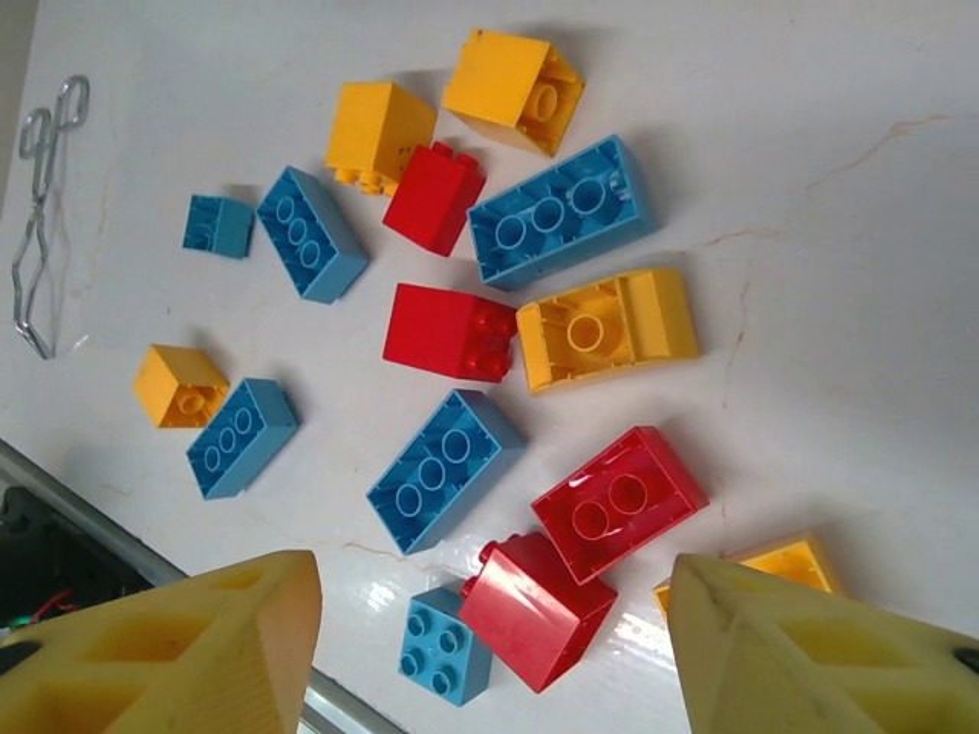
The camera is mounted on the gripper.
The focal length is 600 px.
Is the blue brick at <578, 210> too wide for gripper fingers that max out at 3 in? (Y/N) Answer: N
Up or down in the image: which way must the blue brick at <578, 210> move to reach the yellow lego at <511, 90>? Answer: Up
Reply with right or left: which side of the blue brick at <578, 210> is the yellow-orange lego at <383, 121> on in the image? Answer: Left
